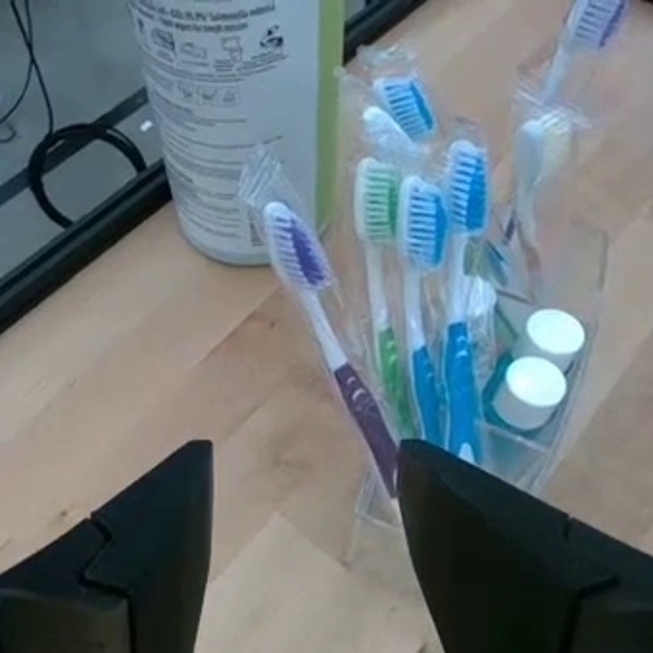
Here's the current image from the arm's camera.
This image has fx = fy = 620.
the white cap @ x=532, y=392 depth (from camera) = 0.234 meters.
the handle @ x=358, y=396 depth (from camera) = 0.231 meters.
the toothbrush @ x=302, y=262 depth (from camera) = 0.202 meters.
